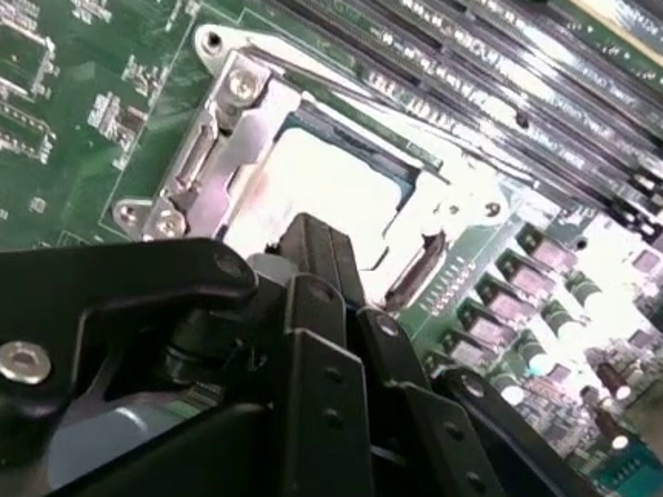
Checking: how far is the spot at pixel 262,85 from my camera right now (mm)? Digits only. 166
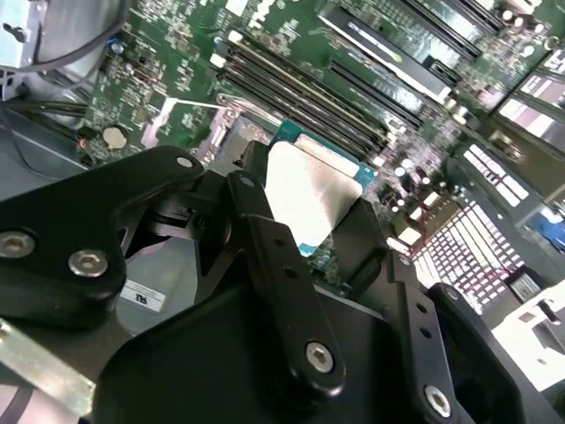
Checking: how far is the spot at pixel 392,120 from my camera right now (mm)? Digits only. 287
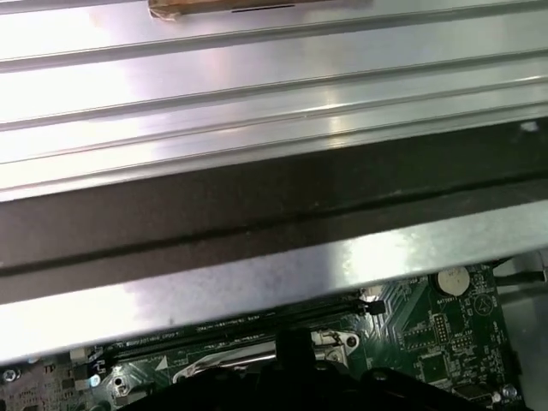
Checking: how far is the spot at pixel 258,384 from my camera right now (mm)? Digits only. 96
